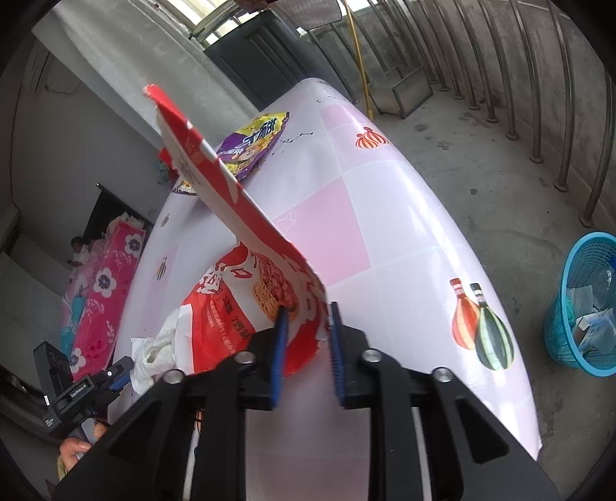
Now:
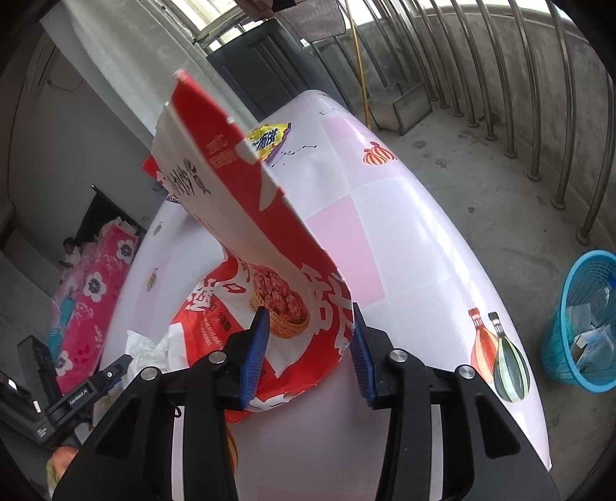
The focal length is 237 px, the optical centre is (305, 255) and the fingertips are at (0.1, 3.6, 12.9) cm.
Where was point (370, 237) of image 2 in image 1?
[358, 216]
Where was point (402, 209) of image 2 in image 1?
[390, 191]
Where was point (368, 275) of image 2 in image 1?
[355, 250]
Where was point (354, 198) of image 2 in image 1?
[345, 180]
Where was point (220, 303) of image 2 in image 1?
[226, 287]
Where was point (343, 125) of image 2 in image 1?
[339, 112]
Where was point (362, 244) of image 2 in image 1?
[351, 223]
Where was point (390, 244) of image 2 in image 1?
[377, 222]
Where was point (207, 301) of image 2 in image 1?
[216, 284]
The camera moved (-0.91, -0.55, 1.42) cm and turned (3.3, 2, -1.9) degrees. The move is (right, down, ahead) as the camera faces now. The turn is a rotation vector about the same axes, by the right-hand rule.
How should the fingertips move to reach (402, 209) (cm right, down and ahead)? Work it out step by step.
In image 1: (390, 191)
Lens distortion: small
Without the rotation = (390, 191) rotated by (-3.3, -2, 1.9) degrees = (382, 209)
Shift in x = 382 - 402 = -20 px
Pixels from centre = 382 - 305 = 77 px
Depth = (focal length * move right - pixels from centre * move ahead) / shift = (237 * (-0.91) - 77 * 1.42) / (-20) = (-215.67 - 109.34) / (-20) = -325.01 / (-20) = 16.3 cm
Right of the camera: about 7.1 cm
Down from the camera: about -3.4 cm
From the fingertips = (right, down, depth) - fingertips = (7.1, -3.4, 16.3) - (0.1, 3.6, 12.9) = (7.0, -7.0, 3.4) cm
Would closing now pinch that exact spot? no
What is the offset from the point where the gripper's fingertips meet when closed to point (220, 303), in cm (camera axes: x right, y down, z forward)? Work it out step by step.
In image 1: (226, 287)
Lens distortion: small
Without the rotation = (226, 287) rotated by (-3.3, -2, 1.9) degrees = (215, 299)
Shift in x = 215 - 220 = -5 px, too small to triangulate
Estimated depth: about 17.0 cm
Right of the camera: about -6.5 cm
Down from the camera: about 3.7 cm
From the fingertips = (right, down, depth) - fingertips = (-6.5, 3.7, 17.0) - (0.1, 3.6, 12.9) = (-6.6, 0.1, 4.1) cm
Would closing now pinch that exact spot? no
